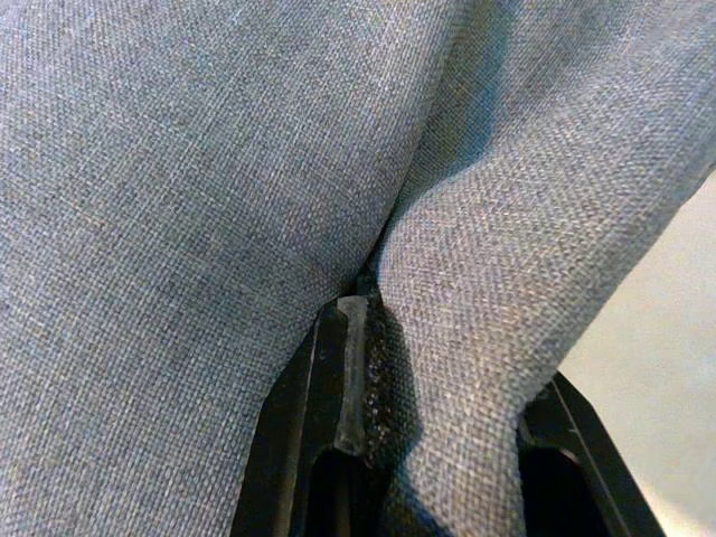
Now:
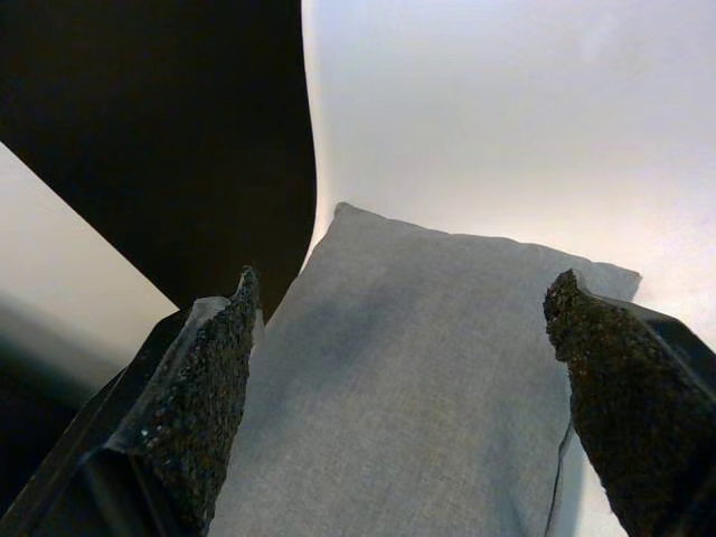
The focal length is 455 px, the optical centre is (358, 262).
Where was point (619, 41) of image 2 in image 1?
out of view
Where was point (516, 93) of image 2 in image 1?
out of view
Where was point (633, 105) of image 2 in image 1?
out of view
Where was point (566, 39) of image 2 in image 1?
out of view
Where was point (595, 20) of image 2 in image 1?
out of view
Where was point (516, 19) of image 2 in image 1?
out of view
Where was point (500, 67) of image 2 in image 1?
out of view
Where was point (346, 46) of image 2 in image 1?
out of view
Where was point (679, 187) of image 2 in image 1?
out of view
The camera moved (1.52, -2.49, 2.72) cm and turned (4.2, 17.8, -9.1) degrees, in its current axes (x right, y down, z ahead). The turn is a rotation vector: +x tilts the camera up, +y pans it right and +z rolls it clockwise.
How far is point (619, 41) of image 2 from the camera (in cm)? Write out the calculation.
In image 1: out of view, so can't triangulate
Depth by eye ≈ 29.6 cm
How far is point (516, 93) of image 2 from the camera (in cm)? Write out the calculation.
In image 1: out of view, so can't triangulate
Depth by eye ≈ 34.4 cm
